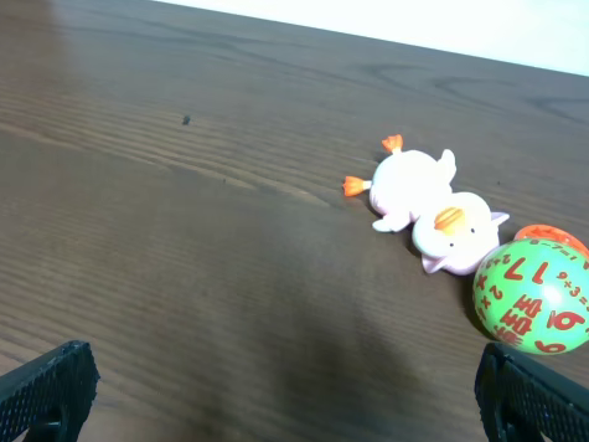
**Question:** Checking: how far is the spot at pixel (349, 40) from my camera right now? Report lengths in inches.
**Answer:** 21.5 inches

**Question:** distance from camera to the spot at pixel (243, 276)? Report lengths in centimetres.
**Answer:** 26.8 centimetres

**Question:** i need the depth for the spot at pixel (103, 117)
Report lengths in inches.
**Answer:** 14.7 inches

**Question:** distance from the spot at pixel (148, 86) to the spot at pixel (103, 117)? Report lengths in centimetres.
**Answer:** 6.9 centimetres

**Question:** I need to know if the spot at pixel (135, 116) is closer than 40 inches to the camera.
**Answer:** Yes

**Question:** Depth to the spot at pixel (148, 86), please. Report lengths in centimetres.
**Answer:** 42.0 centimetres

